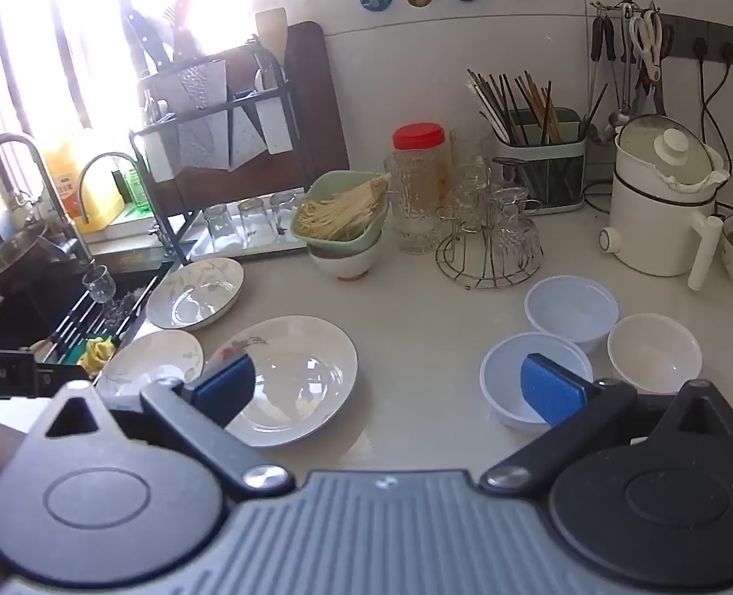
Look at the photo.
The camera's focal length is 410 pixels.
**Question:** Camera-to-point (420,432) range? No need to be exact.
**Answer:** 423 mm

**Question:** Camera-to-point (674,342) range? No need to be exact.
**Answer:** 390 mm

**Question:** Camera-to-point (39,322) range? No need to be exact.
**Answer:** 975 mm

**Question:** Camera-to-point (204,68) range? No need to be exact.
**Answer:** 524 mm

